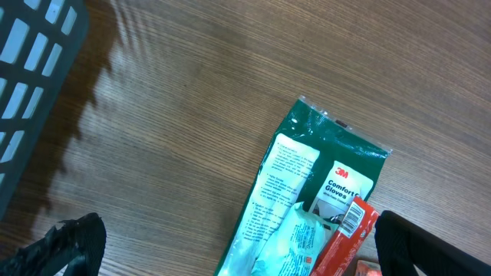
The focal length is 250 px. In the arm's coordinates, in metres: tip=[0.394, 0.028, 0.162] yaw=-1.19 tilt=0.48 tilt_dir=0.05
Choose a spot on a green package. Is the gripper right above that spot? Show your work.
Green package: pixel (321, 165)
Where the gripper would land: (218, 169)
Error right in the image ≈ 0.110 m
Error up in the image ≈ 0.004 m
Image right, in the arm's axes = (cos(yaw), sin(yaw)) = (cos(-1.19), sin(-1.19)) = (0.372, -0.928)
Image up, in the arm's axes = (-sin(yaw), cos(yaw)) = (0.928, 0.372)
Move = error right × image right + error up × image up = 0.110 × (0.372, -0.928) + 0.004 × (0.928, 0.372) = (0.045, -0.101) m
New position = tip + move = (0.394, 0.028) + (0.045, -0.101) = (0.439, -0.073) m
Distance to move = √(0.045² + (-0.101)²) = 0.111 m
Lined up (within 0.02 m)? 0.111 ≥ 0.02, so no
